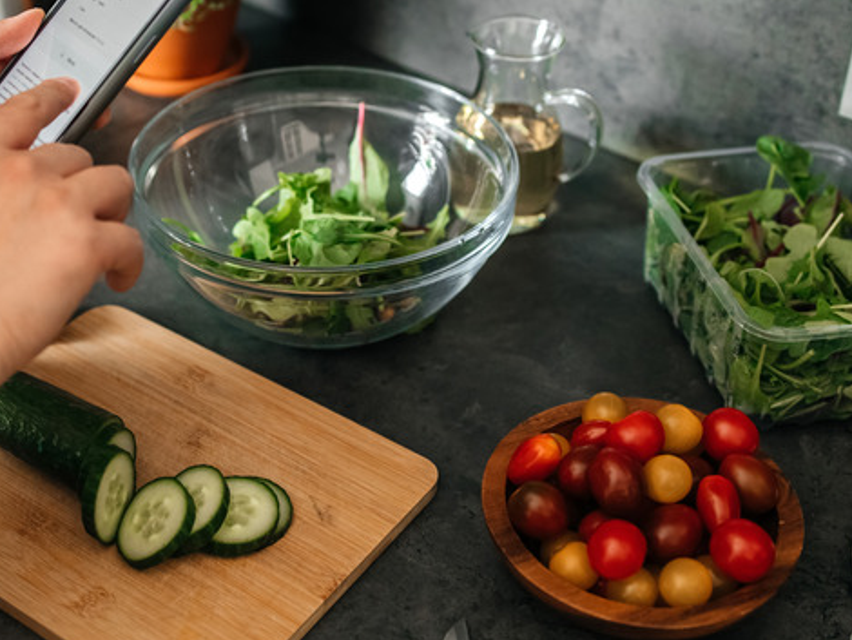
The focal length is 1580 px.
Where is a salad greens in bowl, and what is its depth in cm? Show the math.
Pixel: (323, 198)
Endpoints: (138, 194), (512, 202)
Size in pixels = sqrt((512 - 138)**2 + (202 - 194)**2) = 374 px
True size ~ 21.8 cm
Distance = focal length * true size / size in pixels = 1580 * 21.8 / 374 = 92.1 cm
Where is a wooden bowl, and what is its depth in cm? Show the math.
Pixel: (604, 606)
Endpoints: (484, 504), (771, 595)
Size in pixels = sqrt((771 - 484)**2 + (595 - 504)**2) = 301 px
True size ~ 12.9 cm
Distance = focal length * true size / size in pixels = 1580 * 12.9 / 301 = 67.7 cm
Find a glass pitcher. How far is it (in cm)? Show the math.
Pixel: (535, 109)
Endpoints: (510, 17), (555, 207)
Size in pixels = sqrt((555 - 510)**2 + (207 - 17)**2) = 195 px
True size ~ 11.8 cm
Distance = focal length * true size / size in pixels = 1580 * 11.8 / 195 = 95.6 cm
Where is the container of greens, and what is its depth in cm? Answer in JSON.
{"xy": [803, 281], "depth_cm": 80.4}
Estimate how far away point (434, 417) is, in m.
0.823
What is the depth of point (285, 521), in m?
0.743
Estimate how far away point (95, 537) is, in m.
0.736
